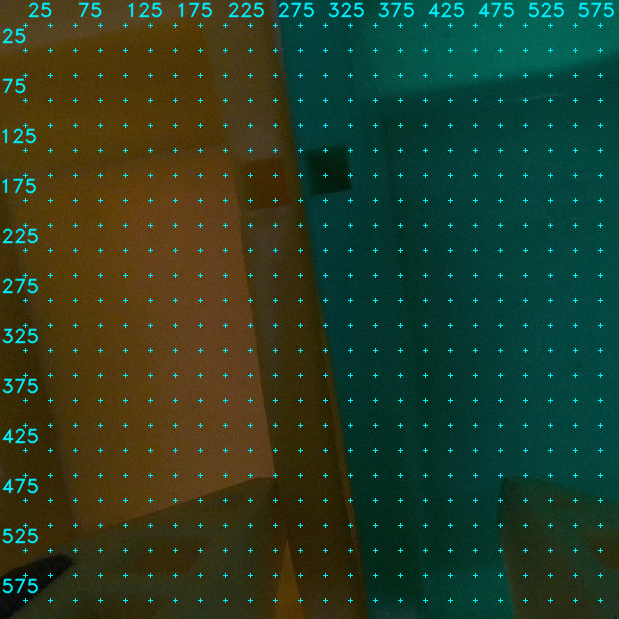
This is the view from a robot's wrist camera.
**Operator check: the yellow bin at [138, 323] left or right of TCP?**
left

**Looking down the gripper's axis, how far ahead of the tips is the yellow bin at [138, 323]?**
6.3 cm

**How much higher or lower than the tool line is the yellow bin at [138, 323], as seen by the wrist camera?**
up: 0.5 cm

